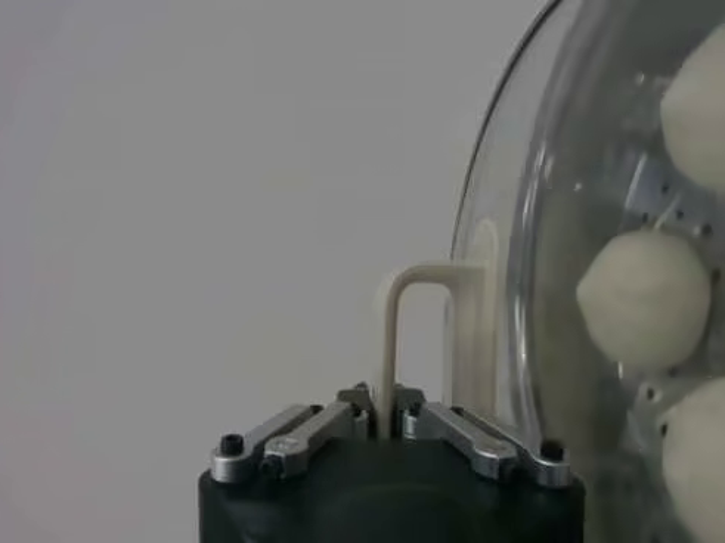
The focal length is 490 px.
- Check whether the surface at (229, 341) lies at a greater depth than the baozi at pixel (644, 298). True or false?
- true
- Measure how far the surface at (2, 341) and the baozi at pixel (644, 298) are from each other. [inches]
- 23.5 in
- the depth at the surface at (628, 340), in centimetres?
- 25.5 cm
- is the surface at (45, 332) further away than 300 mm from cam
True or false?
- true
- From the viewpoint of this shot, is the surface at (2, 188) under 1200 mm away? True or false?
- true
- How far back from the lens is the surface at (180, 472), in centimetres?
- 52.1 cm
